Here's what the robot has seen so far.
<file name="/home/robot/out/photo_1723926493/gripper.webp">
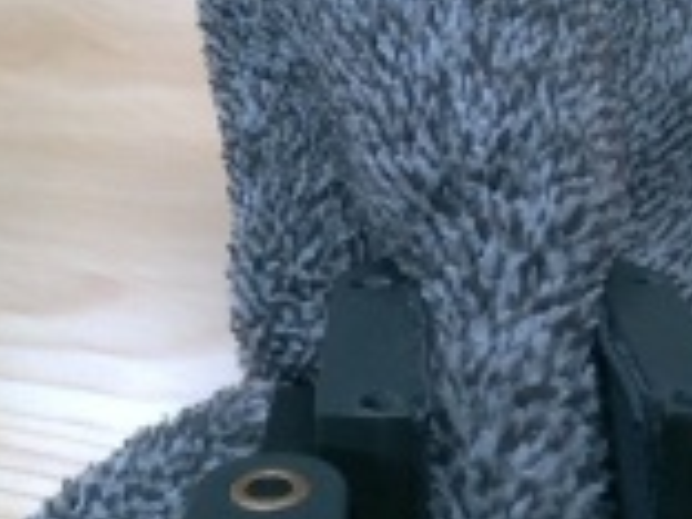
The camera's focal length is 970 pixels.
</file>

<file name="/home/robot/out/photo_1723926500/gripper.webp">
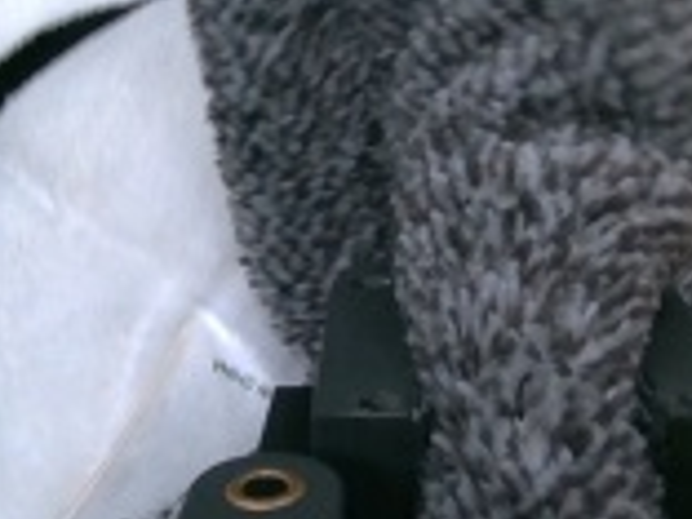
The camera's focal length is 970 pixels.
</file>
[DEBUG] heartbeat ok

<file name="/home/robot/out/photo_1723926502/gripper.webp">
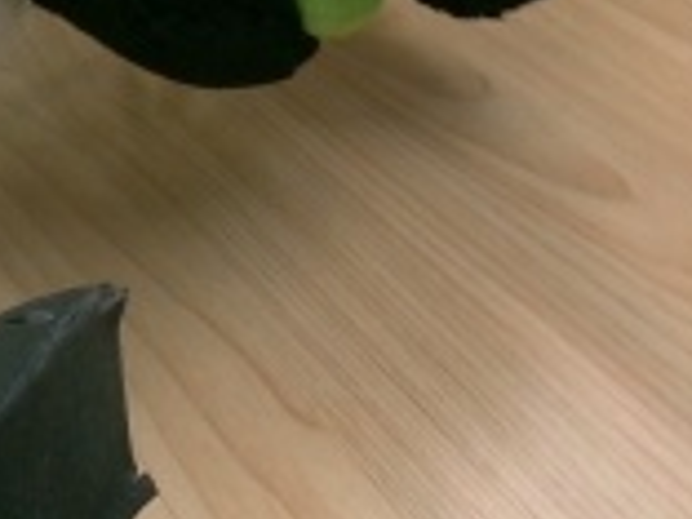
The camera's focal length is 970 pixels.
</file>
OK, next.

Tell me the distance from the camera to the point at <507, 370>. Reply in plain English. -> Seen from the camera, the point at <507, 370> lies at a depth of 20.9 cm.
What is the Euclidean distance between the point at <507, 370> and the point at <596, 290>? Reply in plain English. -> In the real scene, the point at <507, 370> and the point at <596, 290> are separated by 2.9 cm, point to point.
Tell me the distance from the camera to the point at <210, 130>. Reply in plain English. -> The distance between the camera and the point at <210, 130> comes out to 26.7 cm.
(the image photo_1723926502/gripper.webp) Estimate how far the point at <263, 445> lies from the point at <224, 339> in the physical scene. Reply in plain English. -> As the crow flies, the point at <224, 339> to the point at <263, 445> is 3.0 cm.
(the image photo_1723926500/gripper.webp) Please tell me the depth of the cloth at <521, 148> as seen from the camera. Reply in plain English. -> The estimated depth of the cloth at <521, 148> from the camera is 7.8 cm.
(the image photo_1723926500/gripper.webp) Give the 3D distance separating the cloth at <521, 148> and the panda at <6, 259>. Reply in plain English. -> Straight-line distance, the cloth at <521, 148> to the panda at <6, 259>: 7.5 cm.
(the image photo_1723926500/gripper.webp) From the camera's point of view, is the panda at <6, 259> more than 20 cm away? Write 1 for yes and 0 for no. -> 0
